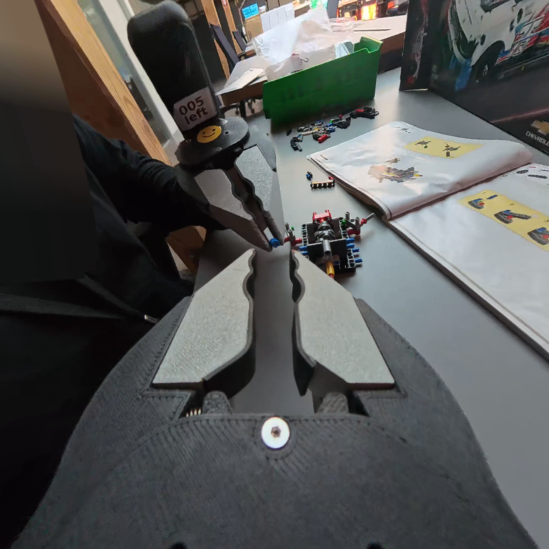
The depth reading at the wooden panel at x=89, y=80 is 74.2 cm.
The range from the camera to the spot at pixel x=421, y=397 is 6.1 cm.
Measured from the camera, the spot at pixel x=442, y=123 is 41.1 cm away.
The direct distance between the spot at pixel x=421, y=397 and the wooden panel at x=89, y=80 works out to 114.0 cm.
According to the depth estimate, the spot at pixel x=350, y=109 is 58.2 cm from the camera.
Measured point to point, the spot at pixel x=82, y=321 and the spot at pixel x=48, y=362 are 4.1 cm apart.
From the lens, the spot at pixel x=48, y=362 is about 18.9 cm away.
